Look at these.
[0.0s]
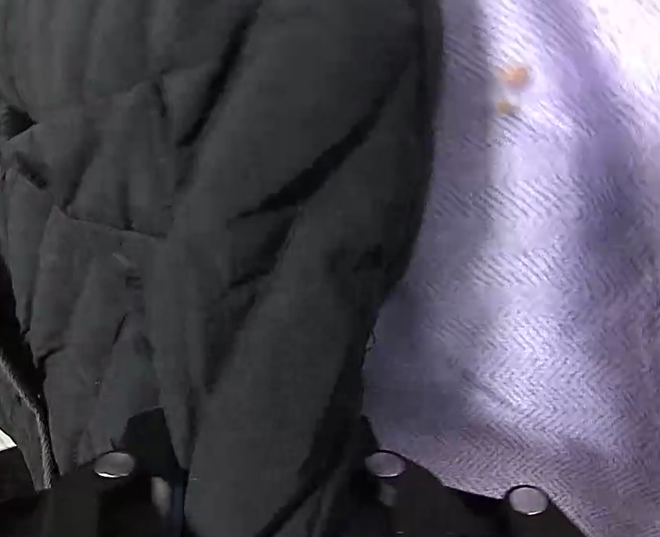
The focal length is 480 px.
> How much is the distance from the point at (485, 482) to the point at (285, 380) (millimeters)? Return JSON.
{"estimate_mm": 99}
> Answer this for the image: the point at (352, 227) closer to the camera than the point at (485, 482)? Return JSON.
{"estimate": true}
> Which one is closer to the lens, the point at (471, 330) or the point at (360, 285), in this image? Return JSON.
{"estimate": "point at (360, 285)"}
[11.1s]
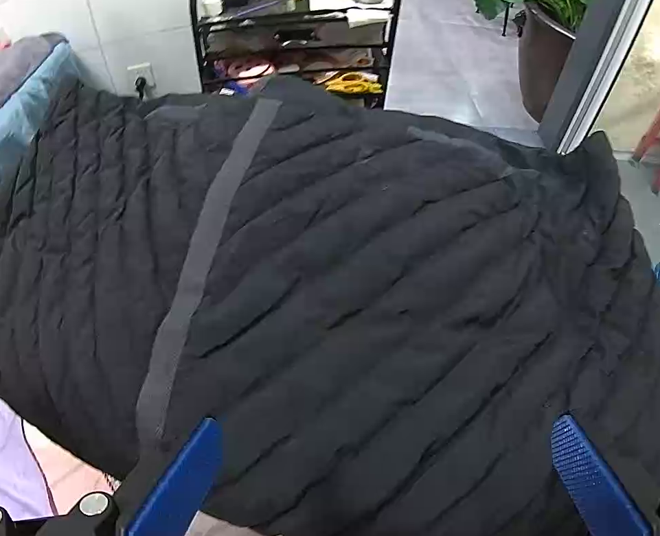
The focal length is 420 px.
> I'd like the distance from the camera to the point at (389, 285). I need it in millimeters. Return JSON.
{"estimate_mm": 200}
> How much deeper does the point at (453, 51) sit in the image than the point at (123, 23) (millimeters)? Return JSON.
{"estimate_mm": 1410}
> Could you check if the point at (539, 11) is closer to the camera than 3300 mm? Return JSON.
{"estimate": true}
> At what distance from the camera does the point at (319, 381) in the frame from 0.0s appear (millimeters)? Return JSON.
{"estimate_mm": 85}
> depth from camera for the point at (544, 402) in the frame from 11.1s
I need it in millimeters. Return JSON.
{"estimate_mm": 167}
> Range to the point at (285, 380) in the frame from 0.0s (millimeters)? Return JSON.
{"estimate_mm": 85}
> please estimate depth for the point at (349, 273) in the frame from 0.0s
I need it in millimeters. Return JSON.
{"estimate_mm": 87}
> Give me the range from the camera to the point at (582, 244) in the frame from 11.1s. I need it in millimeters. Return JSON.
{"estimate_mm": 219}
